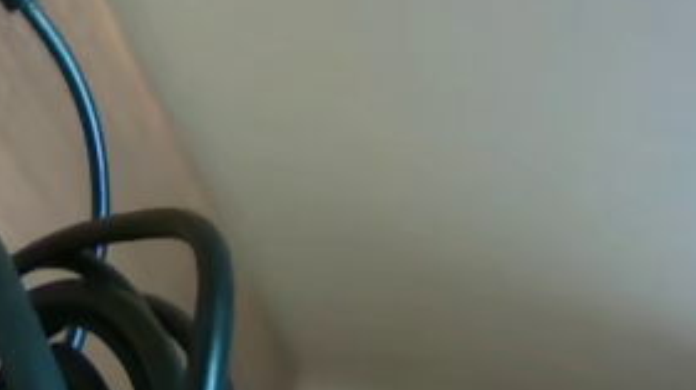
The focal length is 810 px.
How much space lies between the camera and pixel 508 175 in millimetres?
605

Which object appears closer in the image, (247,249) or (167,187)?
(167,187)

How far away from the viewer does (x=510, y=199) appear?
2.058 feet

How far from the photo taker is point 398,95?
55.0cm

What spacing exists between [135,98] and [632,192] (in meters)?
0.344

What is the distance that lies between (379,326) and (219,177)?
27.7 cm

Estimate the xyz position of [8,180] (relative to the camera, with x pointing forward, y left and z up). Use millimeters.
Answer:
(401, 177, 9)

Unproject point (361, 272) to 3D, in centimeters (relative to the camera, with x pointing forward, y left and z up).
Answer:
(75.9, -1.0, -7.1)

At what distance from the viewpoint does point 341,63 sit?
53.2 centimetres

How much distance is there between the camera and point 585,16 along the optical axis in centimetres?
47.7

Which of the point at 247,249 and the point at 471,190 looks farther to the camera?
the point at 247,249

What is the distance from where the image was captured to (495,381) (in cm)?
90.4

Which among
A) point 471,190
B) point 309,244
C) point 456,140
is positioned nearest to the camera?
point 456,140

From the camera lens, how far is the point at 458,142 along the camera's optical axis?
1.913 ft

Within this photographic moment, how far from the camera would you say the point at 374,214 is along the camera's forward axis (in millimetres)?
675

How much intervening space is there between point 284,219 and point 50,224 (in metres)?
0.283

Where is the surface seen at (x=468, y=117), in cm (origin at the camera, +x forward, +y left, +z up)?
(55.9, -7.5, 4.9)

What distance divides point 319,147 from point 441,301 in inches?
9.51

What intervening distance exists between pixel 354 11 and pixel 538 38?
0.104 metres

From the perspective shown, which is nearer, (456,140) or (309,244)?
(456,140)

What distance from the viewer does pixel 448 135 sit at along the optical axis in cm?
57.6

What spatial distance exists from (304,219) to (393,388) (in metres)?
0.360

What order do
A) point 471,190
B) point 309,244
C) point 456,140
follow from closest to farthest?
point 456,140 → point 471,190 → point 309,244
